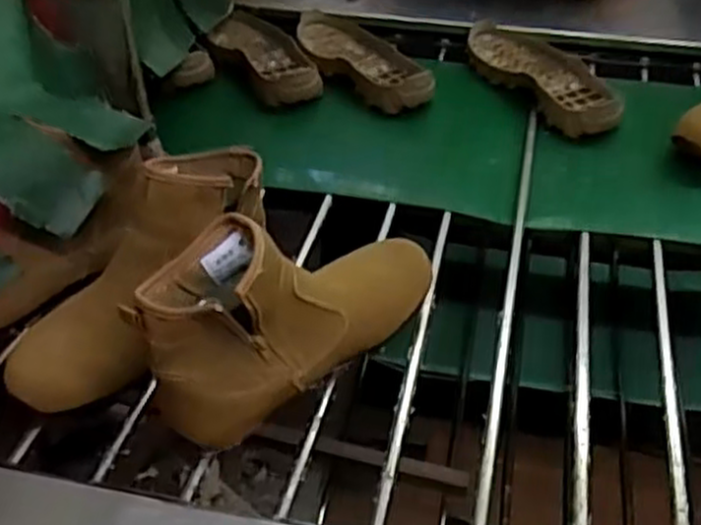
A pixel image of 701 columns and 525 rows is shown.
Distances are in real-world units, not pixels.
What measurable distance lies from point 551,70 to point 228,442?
66.9 cm

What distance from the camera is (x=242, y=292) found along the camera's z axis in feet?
1.683

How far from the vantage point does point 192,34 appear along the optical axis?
1.047 m

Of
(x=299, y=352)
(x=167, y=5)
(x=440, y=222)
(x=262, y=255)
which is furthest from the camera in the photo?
(x=167, y=5)

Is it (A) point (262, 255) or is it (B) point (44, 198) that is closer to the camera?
(A) point (262, 255)

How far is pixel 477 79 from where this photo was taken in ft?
3.376

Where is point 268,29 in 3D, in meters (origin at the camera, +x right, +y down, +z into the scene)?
(-0.117, -0.332, 1.098)

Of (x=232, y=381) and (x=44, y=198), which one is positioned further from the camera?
(x=44, y=198)

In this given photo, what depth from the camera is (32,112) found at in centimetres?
88.1

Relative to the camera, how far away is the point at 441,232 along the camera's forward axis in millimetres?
798

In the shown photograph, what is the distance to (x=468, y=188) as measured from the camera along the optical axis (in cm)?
85.1

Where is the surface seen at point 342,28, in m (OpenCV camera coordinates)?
(-0.012, -0.335, 1.107)

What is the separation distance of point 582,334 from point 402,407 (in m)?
0.187

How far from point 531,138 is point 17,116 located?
591 mm

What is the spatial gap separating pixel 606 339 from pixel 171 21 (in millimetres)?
729

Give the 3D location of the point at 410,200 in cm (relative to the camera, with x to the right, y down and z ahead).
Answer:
(6.4, -6.7, 83.3)

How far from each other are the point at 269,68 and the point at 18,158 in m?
0.328

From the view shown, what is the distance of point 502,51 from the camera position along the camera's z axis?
1.049m

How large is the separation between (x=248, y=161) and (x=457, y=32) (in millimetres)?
557

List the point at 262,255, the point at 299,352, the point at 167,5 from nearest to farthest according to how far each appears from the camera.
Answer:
the point at 262,255
the point at 299,352
the point at 167,5

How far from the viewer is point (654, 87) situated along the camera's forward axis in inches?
38.79

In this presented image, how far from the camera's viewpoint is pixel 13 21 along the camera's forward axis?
837mm

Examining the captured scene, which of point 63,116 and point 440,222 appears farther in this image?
point 63,116
